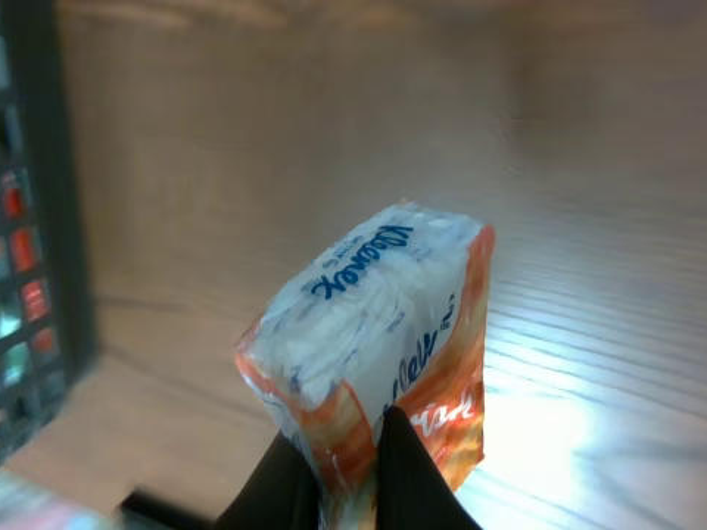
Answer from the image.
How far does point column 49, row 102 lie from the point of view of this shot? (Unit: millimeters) From where the picture was taken, point column 49, row 102 is about 303 millimeters away.
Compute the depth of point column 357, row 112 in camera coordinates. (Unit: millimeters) In this image, the depth of point column 357, row 112 is roughly 250 millimeters.
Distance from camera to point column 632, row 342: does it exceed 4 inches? Yes.
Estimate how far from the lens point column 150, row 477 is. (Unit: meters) The distance between the lens and point column 150, row 477 is 0.412 meters.
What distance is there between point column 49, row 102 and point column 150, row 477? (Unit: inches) The estimated distance from point column 150, row 477 to point column 49, row 102 is 12.3 inches.
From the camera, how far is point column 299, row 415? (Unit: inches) Point column 299, row 415 appears at a camera distance of 2.7 inches.
